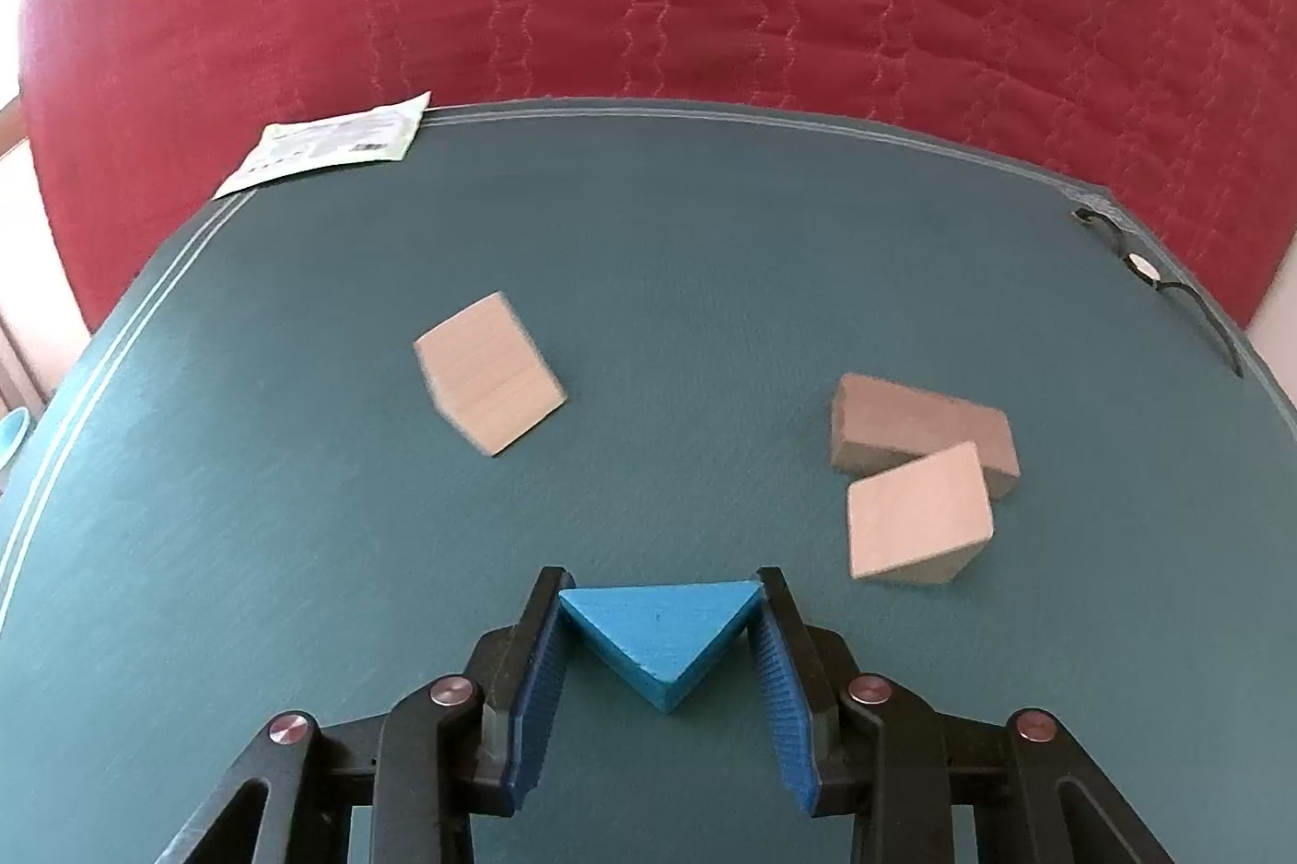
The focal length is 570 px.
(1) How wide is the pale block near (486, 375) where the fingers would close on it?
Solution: 3.4 cm
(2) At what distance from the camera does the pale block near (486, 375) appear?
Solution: 15.8 cm
